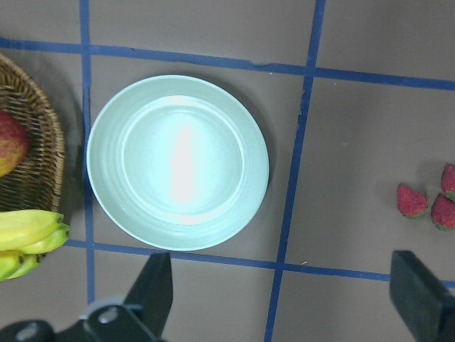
Must the end effector translate rightward to align with the strawberry at (411, 201)? Return JSON.
=> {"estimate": true}
Is the strawberry at (411, 201) beyond where the jaws end up after a 60cm advance along their pointing direction? Return JSON.
=> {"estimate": false}
